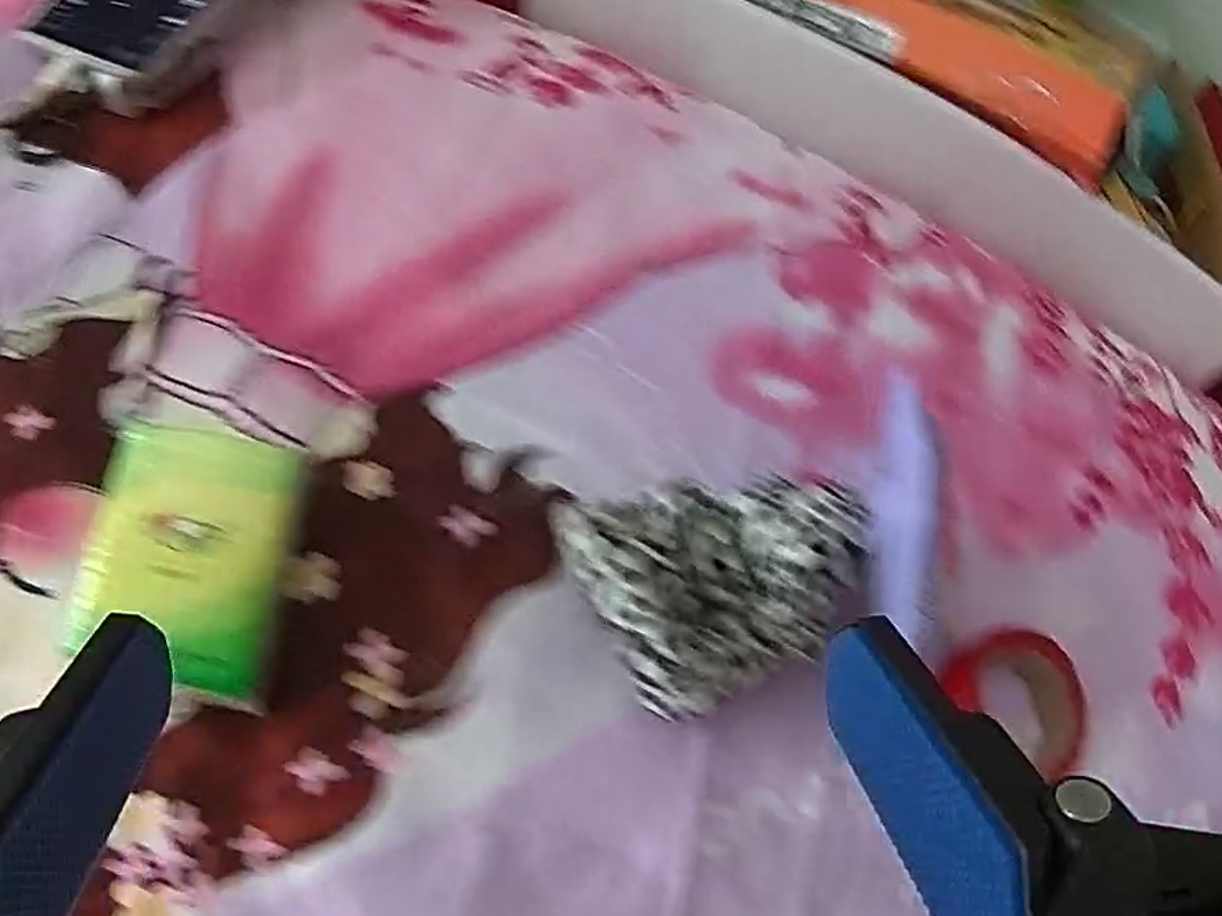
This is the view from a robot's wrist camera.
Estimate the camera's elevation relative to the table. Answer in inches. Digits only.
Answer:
8.2
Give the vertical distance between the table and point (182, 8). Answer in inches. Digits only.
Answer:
1.1
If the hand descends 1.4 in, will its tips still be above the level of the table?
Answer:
yep
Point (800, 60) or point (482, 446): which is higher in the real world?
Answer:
point (800, 60)
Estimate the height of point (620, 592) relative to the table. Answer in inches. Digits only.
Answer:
1.6
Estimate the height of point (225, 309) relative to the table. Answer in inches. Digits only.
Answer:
0.0
